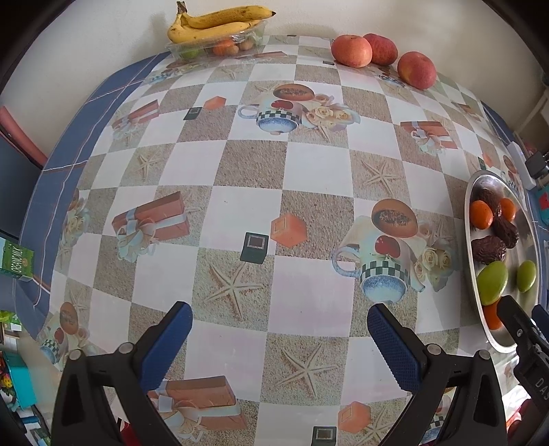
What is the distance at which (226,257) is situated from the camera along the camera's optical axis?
17.3 cm

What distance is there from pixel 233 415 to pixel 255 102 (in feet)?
1.107

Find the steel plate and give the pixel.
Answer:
[471, 219]

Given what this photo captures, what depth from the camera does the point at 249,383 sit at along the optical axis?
0.468 feet

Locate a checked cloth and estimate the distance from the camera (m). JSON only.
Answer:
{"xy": [240, 165], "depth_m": 0.198}

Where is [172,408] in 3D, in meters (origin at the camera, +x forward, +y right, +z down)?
(0.130, -0.097, 0.153)

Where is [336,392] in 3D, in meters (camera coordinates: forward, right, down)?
(0.137, 0.048, 0.125)

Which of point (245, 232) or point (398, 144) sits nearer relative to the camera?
point (245, 232)

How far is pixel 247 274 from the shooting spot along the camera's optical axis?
0.552 feet

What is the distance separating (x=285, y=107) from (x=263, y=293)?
214 millimetres

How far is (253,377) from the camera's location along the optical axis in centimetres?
14.4

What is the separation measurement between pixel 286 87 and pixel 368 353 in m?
0.321

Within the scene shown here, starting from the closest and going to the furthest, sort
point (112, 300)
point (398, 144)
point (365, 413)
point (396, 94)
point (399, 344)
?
point (399, 344) < point (365, 413) < point (112, 300) < point (398, 144) < point (396, 94)

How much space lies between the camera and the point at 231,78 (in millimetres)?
243

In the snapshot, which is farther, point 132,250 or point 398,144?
point 398,144

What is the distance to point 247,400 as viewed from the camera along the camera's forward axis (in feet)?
0.449

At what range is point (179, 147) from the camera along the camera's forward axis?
21.0 centimetres

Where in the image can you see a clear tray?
(192, 51)

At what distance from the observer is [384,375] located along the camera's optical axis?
13.9 centimetres

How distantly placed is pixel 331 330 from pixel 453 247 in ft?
0.532
